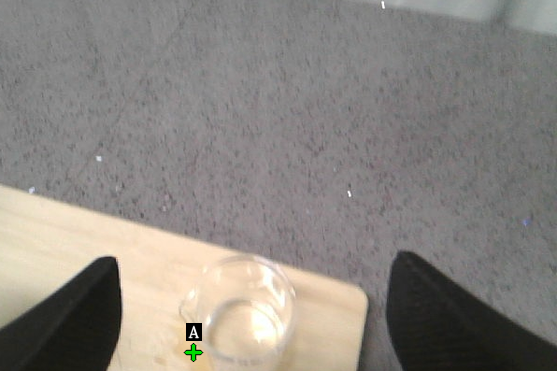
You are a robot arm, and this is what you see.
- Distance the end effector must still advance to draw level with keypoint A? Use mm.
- 94 mm
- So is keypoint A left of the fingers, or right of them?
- Left
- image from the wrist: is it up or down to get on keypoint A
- Down
